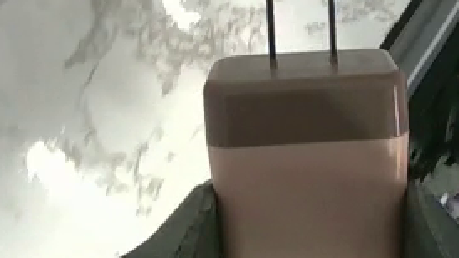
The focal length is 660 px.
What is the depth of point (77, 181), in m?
0.172
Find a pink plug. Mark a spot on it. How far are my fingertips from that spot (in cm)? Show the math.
Where the fingertips would meet: at (315, 200), depth ≈ 14.9 cm
Pink plug: at (309, 156), depth ≈ 12.7 cm
Ahead = object depth − fingertip depth = 12.7 − 14.9 = -2.2 cm
Right of the fingertips ≈ -0.1 cm
Down from the fingertips ≈ -1.1 cm
Straight-line distance = √(ahead² + right² + down²) = √((-2.2)² + (-0.1)² + (-1.1)²) = 2.5 cm
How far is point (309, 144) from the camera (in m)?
0.126
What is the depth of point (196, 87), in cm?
19.9
